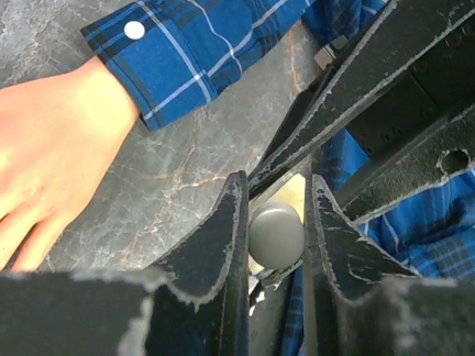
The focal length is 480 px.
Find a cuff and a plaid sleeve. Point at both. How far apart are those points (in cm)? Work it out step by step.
Cuff: pixel (141, 47), depth ~ 30.9 cm
Plaid sleeve: pixel (180, 42), depth ~ 32.4 cm
Offset in the image plane ~ 2.3 cm
Depth offset = 32.4 - 30.9 = 1.5 cm
Distance = sqrt(offset in the image plane**2 + depth offset**2) = sqrt(2.3**2 + 1.5**2) = 2.7 cm
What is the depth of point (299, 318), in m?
0.36
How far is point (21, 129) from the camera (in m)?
0.27
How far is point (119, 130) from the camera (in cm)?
30.1
